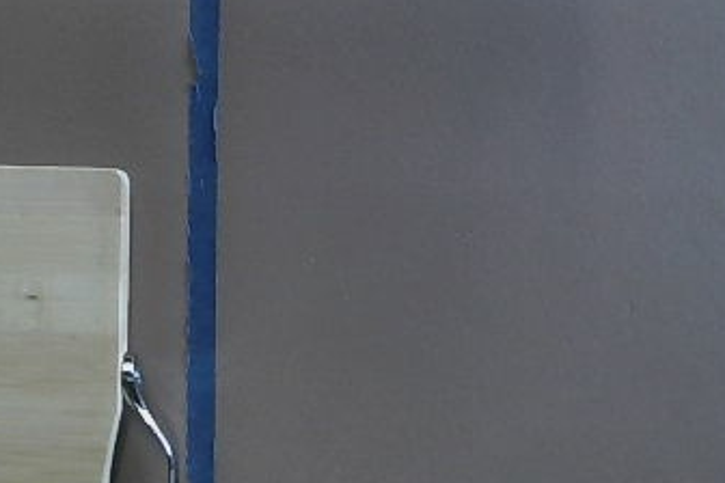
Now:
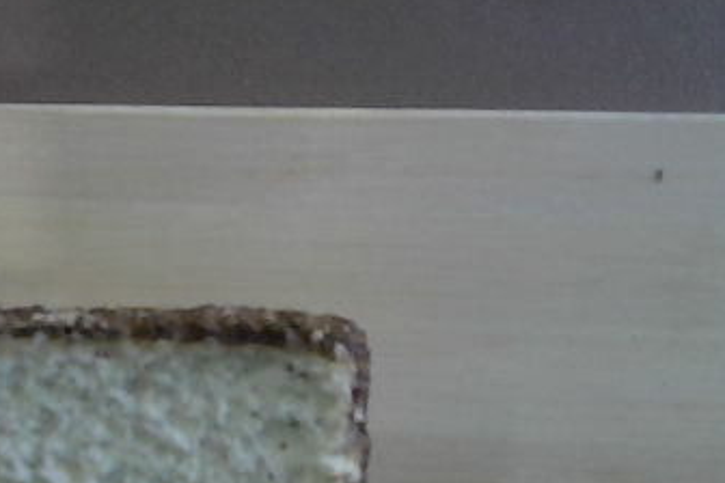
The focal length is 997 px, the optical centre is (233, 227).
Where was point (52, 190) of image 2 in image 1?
out of view
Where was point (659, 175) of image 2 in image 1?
out of view
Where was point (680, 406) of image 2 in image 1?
out of view
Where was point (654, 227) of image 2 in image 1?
out of view
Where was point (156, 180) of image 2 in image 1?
out of view
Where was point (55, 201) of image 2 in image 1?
out of view
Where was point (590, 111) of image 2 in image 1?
out of view
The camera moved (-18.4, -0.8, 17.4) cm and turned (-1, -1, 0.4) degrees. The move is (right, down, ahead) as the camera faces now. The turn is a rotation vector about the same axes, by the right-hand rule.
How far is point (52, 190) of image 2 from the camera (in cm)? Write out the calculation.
Match in image 1: out of view, so can't triangulate
Depth by eye ~ 17.3 cm
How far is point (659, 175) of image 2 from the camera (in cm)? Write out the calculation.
Match in image 1: out of view, so can't triangulate
Depth by eye ~ 16.5 cm
